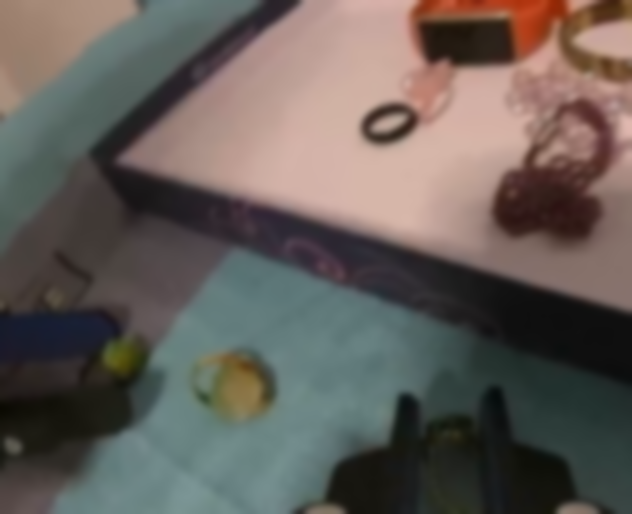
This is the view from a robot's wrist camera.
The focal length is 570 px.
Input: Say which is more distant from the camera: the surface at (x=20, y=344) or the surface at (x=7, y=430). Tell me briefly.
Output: The surface at (x=20, y=344), it's more distant.
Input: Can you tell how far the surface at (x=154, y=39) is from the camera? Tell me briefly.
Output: It's about 450 mm away.
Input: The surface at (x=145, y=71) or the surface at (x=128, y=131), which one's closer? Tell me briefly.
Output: The surface at (x=128, y=131) is closest.
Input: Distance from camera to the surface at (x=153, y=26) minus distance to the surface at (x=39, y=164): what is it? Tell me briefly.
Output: About 126 mm further away.
